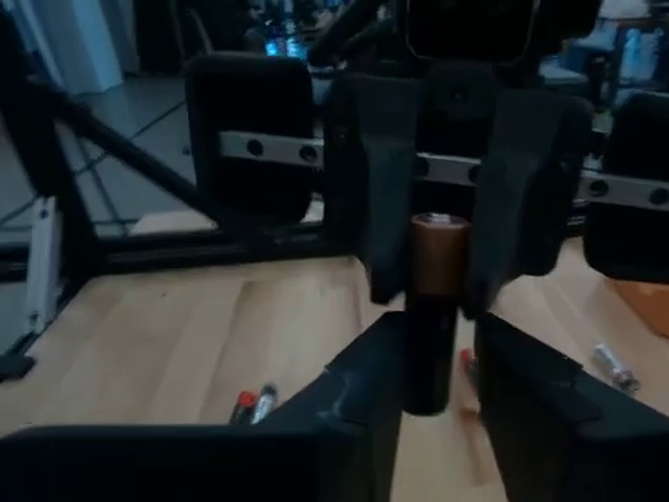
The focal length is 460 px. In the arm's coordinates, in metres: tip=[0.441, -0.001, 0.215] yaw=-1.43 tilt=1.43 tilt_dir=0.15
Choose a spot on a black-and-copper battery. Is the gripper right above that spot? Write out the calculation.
Black-and-copper battery: at (439, 230)
Where the gripper would land: (434, 331)
Gap right in the image ≈ 0.002 m
Gap up in the image ≈ 0.004 m
Image right, in the arm's axes = (cos(yaw), sin(yaw)) = (cos(-1.43), sin(-1.43)) = (0.140, -0.990)
Image up, in the arm's axes = (-sin(yaw), cos(yaw)) = (0.990, 0.140)
Move = gap right * image right + gap up * image up = 0.002 * (0.140, -0.990) + 0.004 * (0.990, 0.140) = (0.004, -0.001) m
New position = tip + move = (0.441, -0.001) + (0.004, -0.001) = (0.445, -0.002) m
Distance to move = sqrt(0.004^2 + (-0.001)^2) = 0.004 m
Lined up (within 0.02 m)? 0.004 < 0.02, so yes
